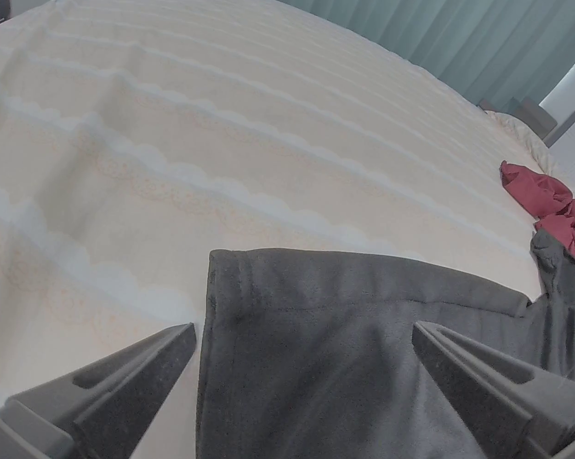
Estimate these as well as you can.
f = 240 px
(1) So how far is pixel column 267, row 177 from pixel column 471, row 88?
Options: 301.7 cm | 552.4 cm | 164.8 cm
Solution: 164.8 cm
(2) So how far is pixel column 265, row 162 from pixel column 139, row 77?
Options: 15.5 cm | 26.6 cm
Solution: 15.5 cm
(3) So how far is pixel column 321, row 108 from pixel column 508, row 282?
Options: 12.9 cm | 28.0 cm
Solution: 28.0 cm
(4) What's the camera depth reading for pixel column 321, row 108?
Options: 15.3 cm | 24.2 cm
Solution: 24.2 cm
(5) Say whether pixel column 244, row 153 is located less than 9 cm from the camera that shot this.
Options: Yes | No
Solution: No
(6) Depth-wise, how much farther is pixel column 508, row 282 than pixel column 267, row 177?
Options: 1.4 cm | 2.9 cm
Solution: 2.9 cm
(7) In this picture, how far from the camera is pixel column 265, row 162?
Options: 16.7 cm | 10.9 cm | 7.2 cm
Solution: 16.7 cm
